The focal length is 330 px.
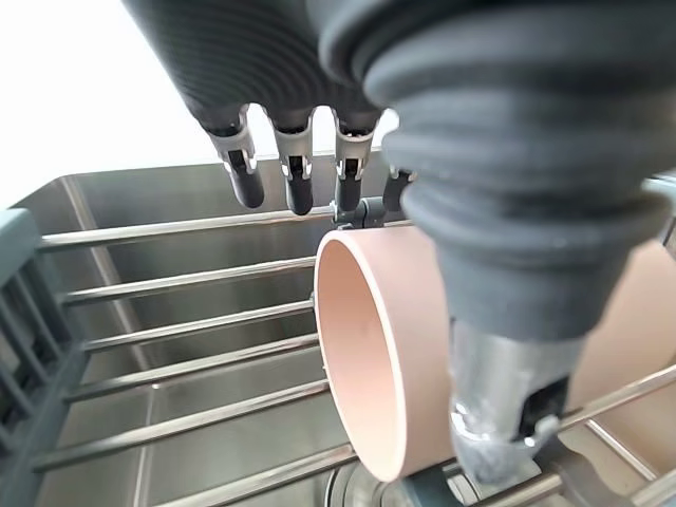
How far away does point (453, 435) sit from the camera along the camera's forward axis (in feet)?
0.262

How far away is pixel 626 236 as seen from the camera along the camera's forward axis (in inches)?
1.81

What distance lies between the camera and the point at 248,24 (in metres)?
0.062

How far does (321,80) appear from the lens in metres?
0.081

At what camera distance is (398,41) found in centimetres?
4.7

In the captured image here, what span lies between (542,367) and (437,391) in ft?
0.118

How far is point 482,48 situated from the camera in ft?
0.132

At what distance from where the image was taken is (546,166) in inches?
1.64

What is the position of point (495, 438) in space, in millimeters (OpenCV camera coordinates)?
(34, 36, 72)

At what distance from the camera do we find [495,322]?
58 millimetres

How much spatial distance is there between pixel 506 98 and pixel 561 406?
6.3cm

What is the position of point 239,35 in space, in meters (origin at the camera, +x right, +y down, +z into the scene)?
(-0.020, -0.047, 0.064)

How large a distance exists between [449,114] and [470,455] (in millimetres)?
74

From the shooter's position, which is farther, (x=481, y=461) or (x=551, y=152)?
(x=481, y=461)

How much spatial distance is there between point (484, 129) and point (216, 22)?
0.177 ft

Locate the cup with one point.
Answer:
(370, 359)

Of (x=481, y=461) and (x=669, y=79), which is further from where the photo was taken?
(x=481, y=461)
